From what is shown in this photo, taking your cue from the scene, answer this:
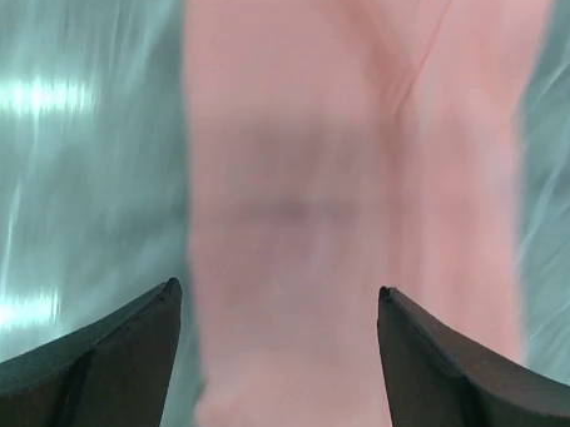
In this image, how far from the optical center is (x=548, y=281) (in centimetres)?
32.9

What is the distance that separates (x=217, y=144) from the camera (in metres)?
0.250

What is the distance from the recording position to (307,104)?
10.22 inches

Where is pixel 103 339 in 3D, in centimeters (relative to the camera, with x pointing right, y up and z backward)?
(-3.6, -2.5, -9.8)

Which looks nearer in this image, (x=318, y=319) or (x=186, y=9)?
(x=186, y=9)

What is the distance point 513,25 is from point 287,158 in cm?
15.9

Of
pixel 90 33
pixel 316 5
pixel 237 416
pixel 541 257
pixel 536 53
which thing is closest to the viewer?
pixel 90 33

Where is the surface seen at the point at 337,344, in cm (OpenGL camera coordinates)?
(3.1, -7.8, -28.8)

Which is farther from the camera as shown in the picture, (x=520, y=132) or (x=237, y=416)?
(x=520, y=132)

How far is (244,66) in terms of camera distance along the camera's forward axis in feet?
0.810

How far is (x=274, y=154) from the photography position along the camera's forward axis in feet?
0.850

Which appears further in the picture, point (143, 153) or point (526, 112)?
point (526, 112)

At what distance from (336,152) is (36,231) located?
0.507ft

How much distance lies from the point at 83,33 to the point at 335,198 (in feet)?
0.481

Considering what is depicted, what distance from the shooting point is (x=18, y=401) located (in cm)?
6.5

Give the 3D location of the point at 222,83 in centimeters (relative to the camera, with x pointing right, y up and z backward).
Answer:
(-3.1, 6.4, -24.5)

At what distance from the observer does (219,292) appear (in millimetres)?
262

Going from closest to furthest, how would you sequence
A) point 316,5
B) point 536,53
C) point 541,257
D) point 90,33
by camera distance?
point 90,33
point 316,5
point 536,53
point 541,257

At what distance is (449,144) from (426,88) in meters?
0.036

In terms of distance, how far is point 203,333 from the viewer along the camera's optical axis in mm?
263

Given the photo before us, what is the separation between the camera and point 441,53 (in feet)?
0.909
